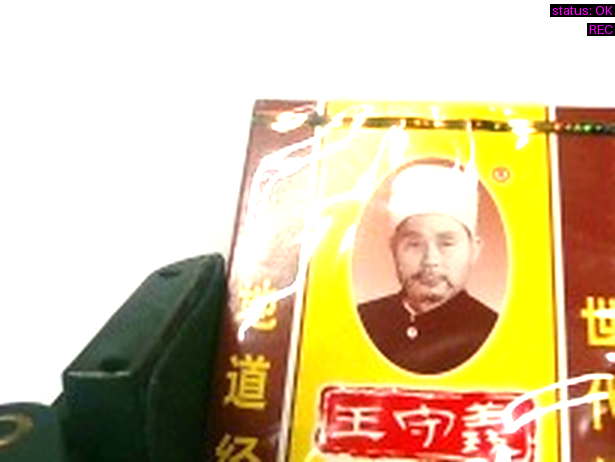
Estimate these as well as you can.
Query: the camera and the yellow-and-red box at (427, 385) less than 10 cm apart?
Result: Yes.
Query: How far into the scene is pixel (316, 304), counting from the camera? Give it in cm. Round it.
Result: 8 cm.
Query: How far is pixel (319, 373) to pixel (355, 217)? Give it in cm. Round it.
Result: 2 cm.
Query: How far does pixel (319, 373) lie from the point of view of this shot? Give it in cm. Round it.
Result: 8 cm.
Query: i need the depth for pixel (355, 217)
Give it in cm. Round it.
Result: 9 cm.
